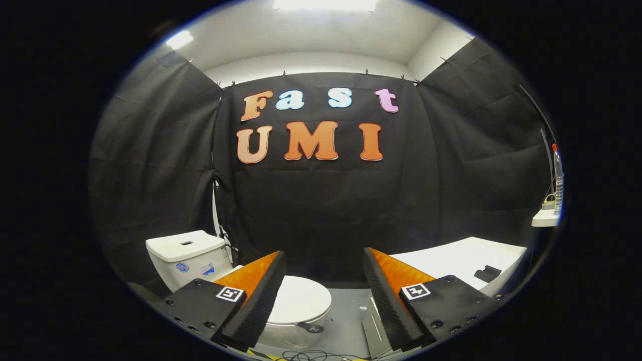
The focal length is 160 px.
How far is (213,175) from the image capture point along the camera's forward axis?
130.6 cm

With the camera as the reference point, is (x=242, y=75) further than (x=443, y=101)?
Yes

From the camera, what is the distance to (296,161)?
1.250 meters

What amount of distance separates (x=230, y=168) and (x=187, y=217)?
664 millimetres

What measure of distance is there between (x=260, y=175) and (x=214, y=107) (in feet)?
3.628

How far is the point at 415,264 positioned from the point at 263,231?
1.216 meters

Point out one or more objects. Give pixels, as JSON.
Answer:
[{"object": "toilet lid", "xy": [299, 299]}, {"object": "white counter", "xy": [461, 258]}, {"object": "bowl", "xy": [290, 333]}, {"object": "small dark tag", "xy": [311, 328]}, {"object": "floor", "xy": [348, 316]}, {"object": "tank", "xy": [186, 255]}]

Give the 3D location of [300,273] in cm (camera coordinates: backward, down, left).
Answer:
(-133.7, 92.4, 23.1)

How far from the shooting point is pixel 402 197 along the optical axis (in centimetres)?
123.3

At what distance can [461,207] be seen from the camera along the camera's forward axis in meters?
1.011

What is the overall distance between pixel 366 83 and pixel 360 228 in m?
1.551

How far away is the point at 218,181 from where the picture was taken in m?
1.337

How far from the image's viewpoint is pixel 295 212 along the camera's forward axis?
4.232ft

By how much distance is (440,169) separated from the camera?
1.186 meters

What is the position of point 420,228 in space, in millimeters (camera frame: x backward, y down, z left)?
(-1223, 417, -824)

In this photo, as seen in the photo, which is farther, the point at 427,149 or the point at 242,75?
the point at 242,75

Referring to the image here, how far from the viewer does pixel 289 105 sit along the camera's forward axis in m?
1.285
